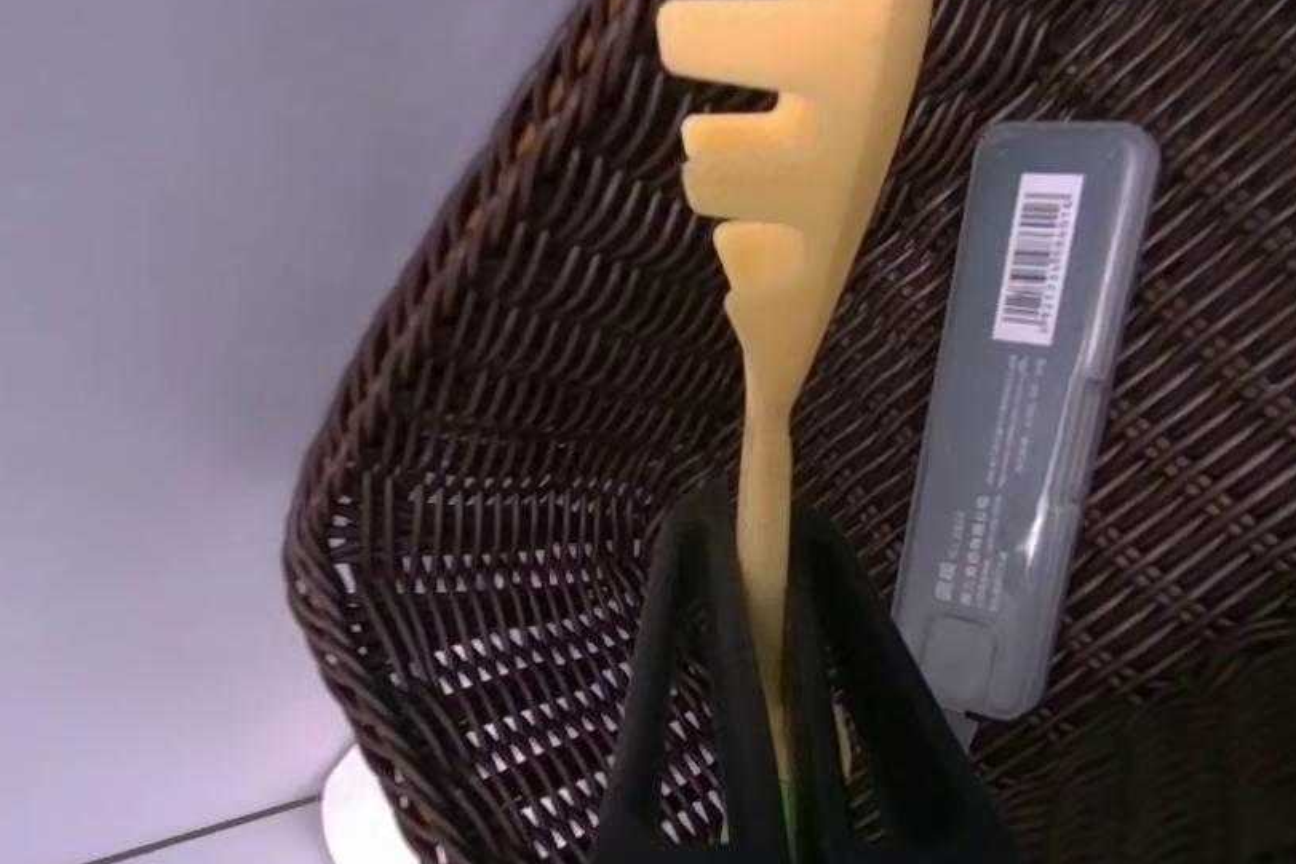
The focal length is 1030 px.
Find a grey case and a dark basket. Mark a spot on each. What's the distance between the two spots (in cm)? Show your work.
Grey case: at (1029, 412), depth ≈ 21.8 cm
Dark basket: at (453, 382), depth ≈ 23.8 cm
Offset in the image plane ≈ 12.7 cm
Depth offset = 23.8 - 21.8 = 2.0 cm
Total distance = √(offset in the image plane² + depth offset²) = √(12.7² + 2.0²) = 12.9 cm
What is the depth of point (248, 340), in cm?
23.0
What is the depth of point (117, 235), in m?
0.19
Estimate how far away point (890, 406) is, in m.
0.26
